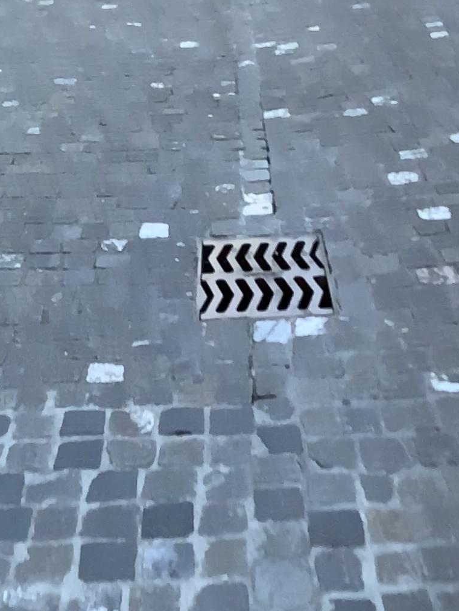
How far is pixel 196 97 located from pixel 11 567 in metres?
2.85

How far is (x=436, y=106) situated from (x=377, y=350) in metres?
1.84

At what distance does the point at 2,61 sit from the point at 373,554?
3768mm

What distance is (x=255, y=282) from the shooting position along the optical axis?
268cm

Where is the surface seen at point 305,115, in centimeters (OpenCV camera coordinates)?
(30, -76, 391)

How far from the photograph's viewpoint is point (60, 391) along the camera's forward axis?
2.24 meters

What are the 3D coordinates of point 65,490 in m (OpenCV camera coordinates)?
(-0.33, 0.37, 1.92)

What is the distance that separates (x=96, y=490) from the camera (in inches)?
75.4

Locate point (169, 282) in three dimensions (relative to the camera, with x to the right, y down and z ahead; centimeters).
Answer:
(-17, -6, 271)

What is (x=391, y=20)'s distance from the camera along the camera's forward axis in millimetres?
5050

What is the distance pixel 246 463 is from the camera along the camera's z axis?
198 cm

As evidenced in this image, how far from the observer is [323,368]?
227 centimetres

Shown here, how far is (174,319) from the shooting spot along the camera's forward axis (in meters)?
2.52

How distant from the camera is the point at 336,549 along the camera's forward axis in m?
1.74

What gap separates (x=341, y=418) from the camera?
209 cm
